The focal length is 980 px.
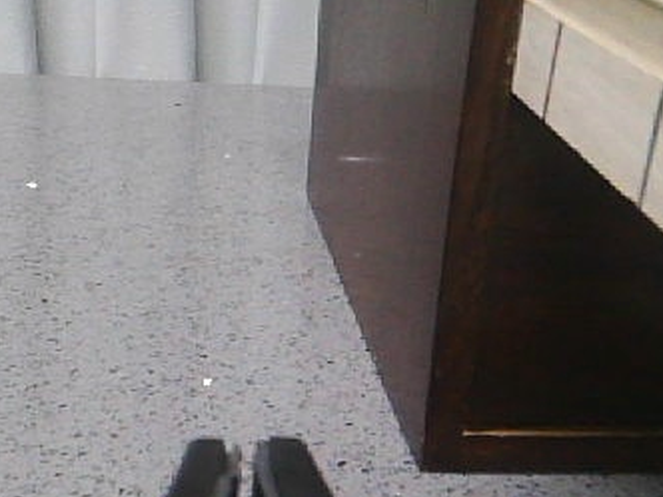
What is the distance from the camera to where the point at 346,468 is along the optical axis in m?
0.29

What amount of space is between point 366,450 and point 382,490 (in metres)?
0.02

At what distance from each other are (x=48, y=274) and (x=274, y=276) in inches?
3.75

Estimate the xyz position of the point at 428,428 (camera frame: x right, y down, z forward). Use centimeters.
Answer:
(2.8, 5.2, 29.0)

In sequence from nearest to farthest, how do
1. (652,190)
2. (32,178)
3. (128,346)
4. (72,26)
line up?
1. (652,190)
2. (128,346)
3. (32,178)
4. (72,26)

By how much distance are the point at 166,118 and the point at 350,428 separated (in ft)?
1.23

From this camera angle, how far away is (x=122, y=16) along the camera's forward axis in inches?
28.31

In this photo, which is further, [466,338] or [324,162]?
[324,162]

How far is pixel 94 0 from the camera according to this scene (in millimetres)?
717

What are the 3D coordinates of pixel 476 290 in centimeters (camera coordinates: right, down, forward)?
(3.9, 1.1, 27.4)

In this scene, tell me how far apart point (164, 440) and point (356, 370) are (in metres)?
0.08

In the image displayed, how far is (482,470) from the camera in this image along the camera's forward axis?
298mm

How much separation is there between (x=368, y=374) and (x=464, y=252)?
92mm

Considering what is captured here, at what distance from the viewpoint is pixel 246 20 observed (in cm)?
73.6

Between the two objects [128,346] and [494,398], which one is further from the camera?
[128,346]

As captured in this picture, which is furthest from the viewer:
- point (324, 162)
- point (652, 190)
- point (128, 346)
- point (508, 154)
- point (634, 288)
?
point (324, 162)

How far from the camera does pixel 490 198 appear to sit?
0.26 m

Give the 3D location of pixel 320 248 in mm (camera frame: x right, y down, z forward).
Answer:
(-5, 0, 452)

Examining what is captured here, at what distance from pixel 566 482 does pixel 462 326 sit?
0.06 metres

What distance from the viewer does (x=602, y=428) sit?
299 mm

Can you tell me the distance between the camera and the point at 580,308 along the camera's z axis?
282 mm

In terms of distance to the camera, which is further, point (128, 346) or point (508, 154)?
point (128, 346)

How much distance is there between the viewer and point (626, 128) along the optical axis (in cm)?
19.2
